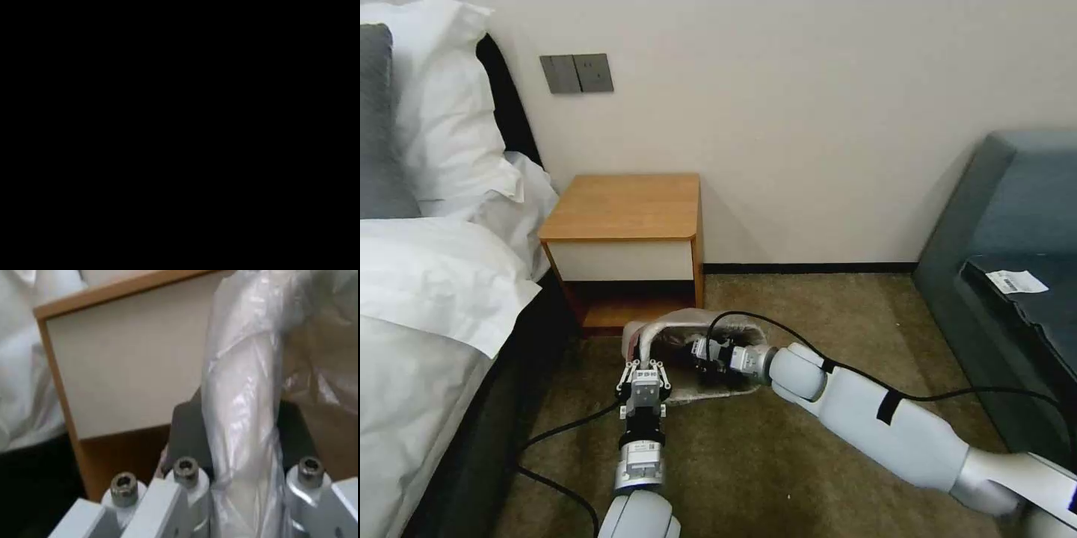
The camera is separated from the table seen at <132, 360> by 0.446 metres.
Measured from the camera, the closer of the spot at <94, 389> and the spot at <111, 460> is the spot at <94, 389>.
The distance from the camera to the spot at <22, 430> is 0.495 metres.
Measured from the camera, the spot at <77, 351> is 0.462 metres away.
The camera is separated from the spot at <133, 369> by 0.450 metres.
